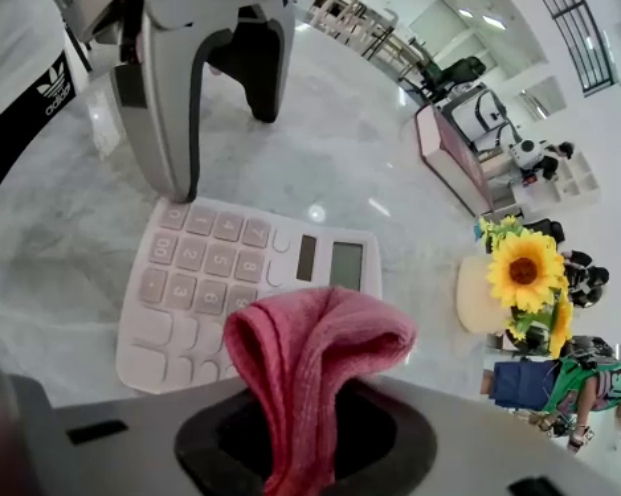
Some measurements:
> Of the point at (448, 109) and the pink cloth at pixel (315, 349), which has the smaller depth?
pink cloth at pixel (315, 349)
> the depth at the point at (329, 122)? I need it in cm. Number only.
22.3
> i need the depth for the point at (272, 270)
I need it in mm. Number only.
119
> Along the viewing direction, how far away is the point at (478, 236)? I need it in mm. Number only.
247
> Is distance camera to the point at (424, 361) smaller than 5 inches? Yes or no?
no
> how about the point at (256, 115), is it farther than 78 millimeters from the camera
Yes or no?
yes
